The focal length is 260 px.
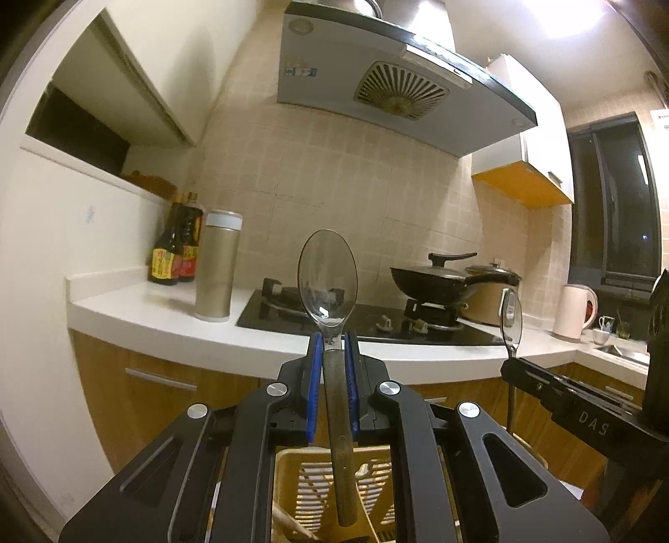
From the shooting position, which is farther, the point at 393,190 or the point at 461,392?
the point at 393,190

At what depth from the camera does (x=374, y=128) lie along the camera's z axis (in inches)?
38.14

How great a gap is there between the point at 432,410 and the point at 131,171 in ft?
3.886

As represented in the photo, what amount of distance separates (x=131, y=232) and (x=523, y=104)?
1.283 meters

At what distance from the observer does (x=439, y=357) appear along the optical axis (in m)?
0.450

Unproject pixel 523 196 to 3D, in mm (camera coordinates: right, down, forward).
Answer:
(1046, -444, 1093)

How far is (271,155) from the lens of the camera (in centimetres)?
89.2

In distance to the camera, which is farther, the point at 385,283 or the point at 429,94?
the point at 385,283

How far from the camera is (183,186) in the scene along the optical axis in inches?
31.91

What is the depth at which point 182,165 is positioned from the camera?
79.7 cm

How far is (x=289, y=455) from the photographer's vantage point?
125 mm

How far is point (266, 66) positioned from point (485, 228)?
1317mm

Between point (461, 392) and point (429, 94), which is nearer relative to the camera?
point (461, 392)

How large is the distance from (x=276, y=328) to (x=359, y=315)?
12.41 inches

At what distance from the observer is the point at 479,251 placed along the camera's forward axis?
1141mm

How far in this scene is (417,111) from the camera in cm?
81.4

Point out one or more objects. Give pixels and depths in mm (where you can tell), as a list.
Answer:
- kettle (575, 310)
- white counter (138, 318): 338 mm
- tan slotted utensil basket (301, 480): 127 mm
- gold thermos (218, 267): 431 mm
- steel spoon (327, 275)

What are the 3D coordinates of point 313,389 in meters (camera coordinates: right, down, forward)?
(-0.007, 0.038, 0.082)
